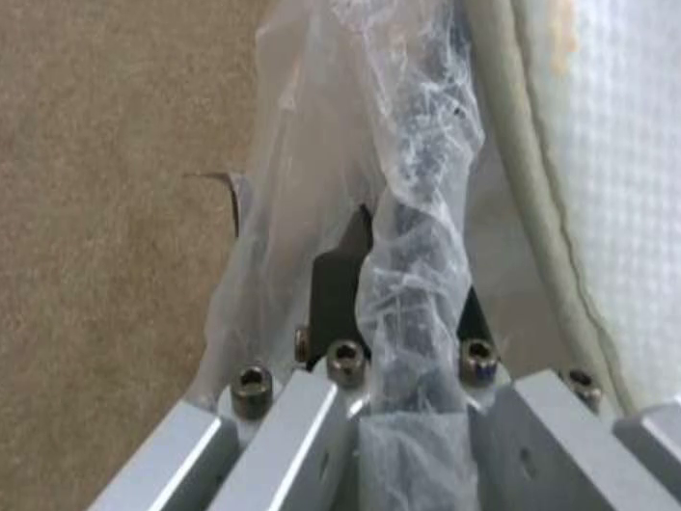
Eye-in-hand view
Question: In the actual world, the surface at 106,469 is how far from the surface at 245,108?
Answer: 252 mm

Question: In the actual world, the surface at 40,412 is how far from the surface at 53,152?
Answer: 148 mm

Question: In the actual world, the surface at 102,365 is how far from the surface at 11,75?
Answer: 189 mm

Question: Depth to the surface at 245,108, please.
Answer: 432 mm

Question: What's the range from the camera to the surface at 245,106?
Answer: 433 mm

Question: Depth of the surface at 106,469 from the viewer?
Answer: 325 mm

Question: depth from camera for the surface at 53,152
Answer: 360 mm

